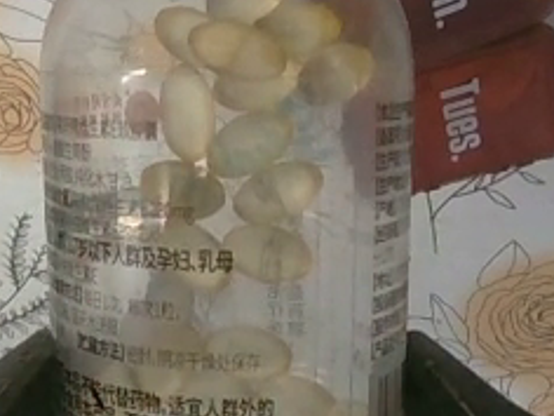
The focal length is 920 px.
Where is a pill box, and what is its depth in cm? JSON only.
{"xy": [491, 109], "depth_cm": 16.2}
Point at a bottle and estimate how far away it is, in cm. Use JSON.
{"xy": [226, 52], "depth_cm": 10.5}
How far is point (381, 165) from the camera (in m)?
0.114
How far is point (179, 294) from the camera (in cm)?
11.0
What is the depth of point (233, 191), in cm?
10.8
